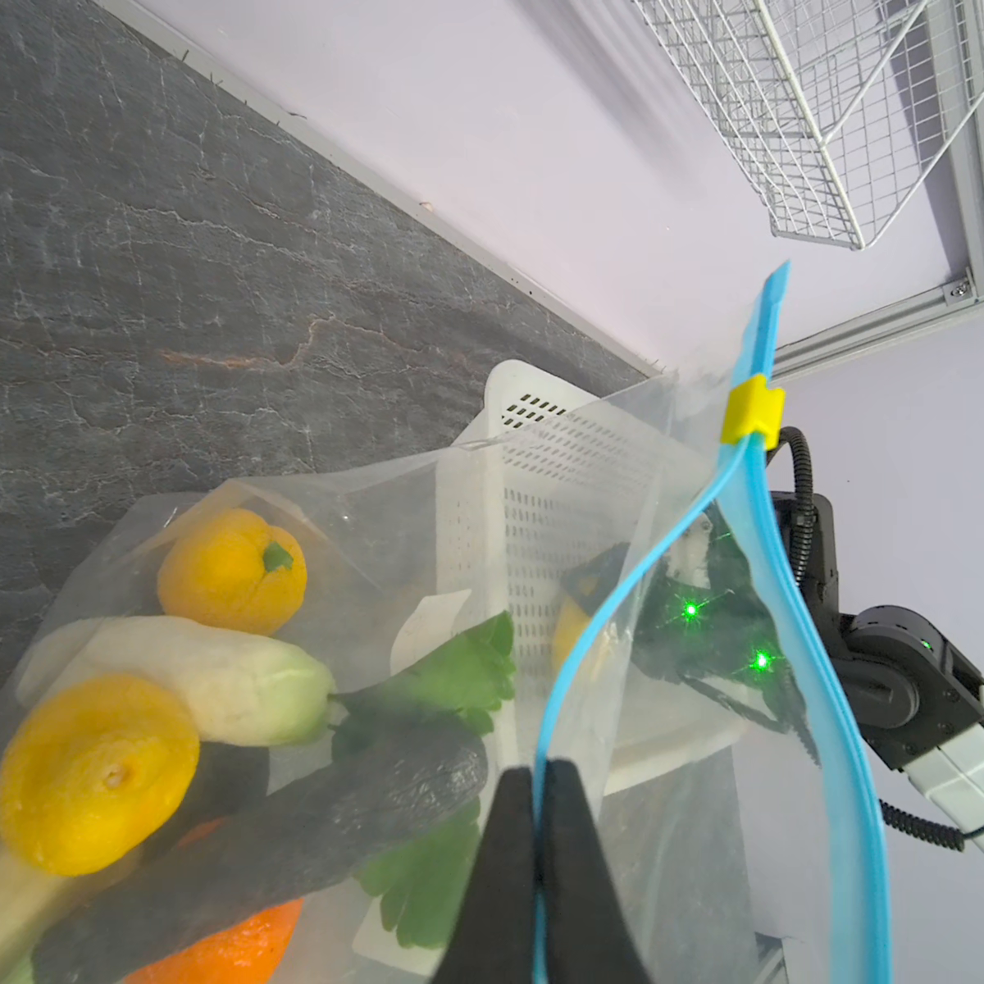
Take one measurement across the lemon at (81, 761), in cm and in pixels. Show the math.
Physical size ~ 5.7 cm
Edges: (32, 712), (153, 833)
Size in the image = sqrt((153 - 32)**2 + (833 - 712)**2) = 171 px
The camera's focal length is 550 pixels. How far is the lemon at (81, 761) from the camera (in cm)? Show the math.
Depth = focal length * physical size / size in the image = 550 * 5.7 / 171 = 18.3 cm
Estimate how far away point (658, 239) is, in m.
0.594
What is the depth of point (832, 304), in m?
0.727
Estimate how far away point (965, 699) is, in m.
0.296
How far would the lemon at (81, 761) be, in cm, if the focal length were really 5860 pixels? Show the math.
Depth = focal length * physical size / size in the image = 5860 * 5.7 / 171 = 195.3 cm
